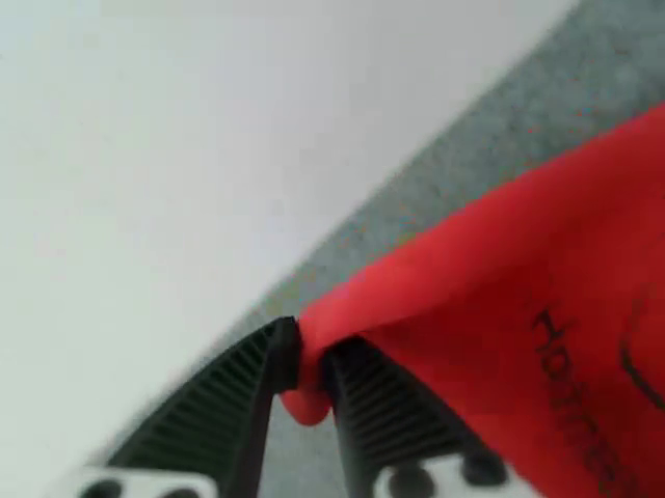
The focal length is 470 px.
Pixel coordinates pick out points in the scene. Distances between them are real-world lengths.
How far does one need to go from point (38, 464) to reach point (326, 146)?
30.6 centimetres

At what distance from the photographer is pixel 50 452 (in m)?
0.336

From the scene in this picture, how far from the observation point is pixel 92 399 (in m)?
0.328

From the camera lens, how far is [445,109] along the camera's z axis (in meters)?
0.305

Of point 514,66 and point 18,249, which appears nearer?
point 18,249

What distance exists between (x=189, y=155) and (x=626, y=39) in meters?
0.260

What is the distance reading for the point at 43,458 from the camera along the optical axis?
0.336 m

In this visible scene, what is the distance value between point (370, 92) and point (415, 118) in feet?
0.114

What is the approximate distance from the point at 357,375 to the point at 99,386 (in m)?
0.281

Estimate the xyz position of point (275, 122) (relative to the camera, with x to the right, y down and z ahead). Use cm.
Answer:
(-3.4, -7.7, 28.5)

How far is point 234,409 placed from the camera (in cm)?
9.5

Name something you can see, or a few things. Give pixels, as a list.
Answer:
- red shirt (489, 301)

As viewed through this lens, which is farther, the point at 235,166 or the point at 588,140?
the point at 235,166

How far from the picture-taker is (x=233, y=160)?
286 millimetres

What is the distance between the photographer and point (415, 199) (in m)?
0.295

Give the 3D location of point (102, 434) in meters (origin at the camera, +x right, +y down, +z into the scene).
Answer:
(-0.164, 0.132, 0.339)

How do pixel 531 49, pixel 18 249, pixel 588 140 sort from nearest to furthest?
pixel 588 140, pixel 18 249, pixel 531 49

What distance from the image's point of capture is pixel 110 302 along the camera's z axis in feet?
0.991
